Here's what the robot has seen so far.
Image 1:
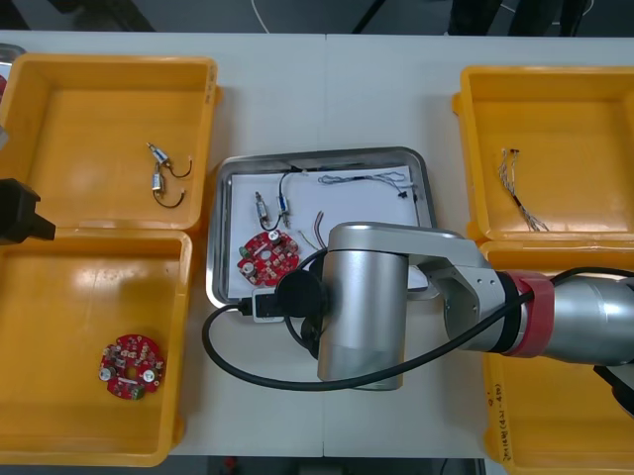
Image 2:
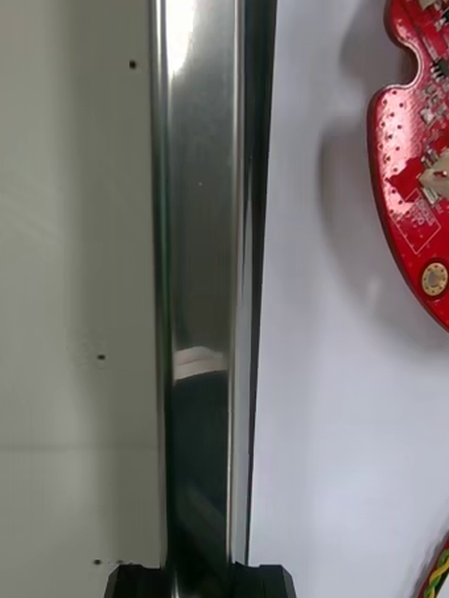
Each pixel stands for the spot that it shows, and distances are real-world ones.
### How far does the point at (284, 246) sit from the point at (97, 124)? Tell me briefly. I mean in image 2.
Estimated: 5.0 centimeters.

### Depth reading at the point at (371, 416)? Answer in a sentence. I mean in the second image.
It's roughly 14.0 centimeters from the lens.

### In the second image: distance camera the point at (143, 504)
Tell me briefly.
Roughly 13.5 centimeters.

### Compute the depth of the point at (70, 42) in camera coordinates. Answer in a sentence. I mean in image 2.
That's 10.6 centimeters.

